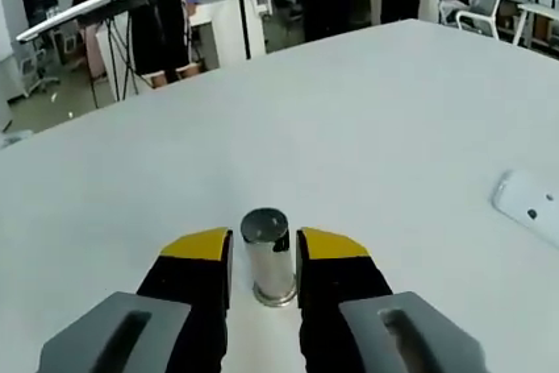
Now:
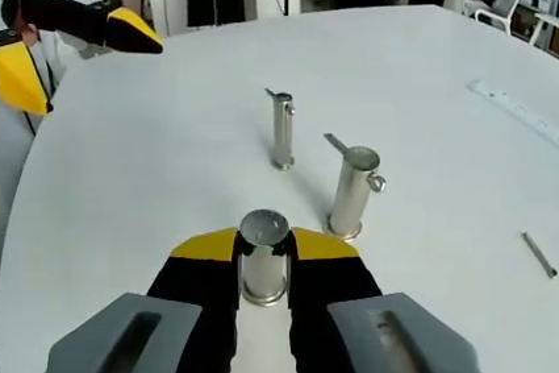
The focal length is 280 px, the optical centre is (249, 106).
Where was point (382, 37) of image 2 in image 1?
[333, 100]
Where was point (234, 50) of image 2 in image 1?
[93, 161]
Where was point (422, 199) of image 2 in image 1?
out of view
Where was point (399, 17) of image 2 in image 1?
[365, 50]
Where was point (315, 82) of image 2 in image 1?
hidden
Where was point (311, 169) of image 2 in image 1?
out of view
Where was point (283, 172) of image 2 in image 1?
out of view
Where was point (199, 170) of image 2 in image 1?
out of view
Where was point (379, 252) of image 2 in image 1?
out of view
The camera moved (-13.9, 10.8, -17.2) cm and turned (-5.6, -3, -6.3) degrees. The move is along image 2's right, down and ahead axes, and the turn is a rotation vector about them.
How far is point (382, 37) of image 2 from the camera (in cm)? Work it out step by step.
In image 1: (333, 100)
Lens distortion: too large to triangulate
Depth ≈ 49.4 cm
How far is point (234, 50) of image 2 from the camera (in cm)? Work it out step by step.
In image 1: (93, 161)
Lens distortion: too large to triangulate
Depth ≈ 45.6 cm
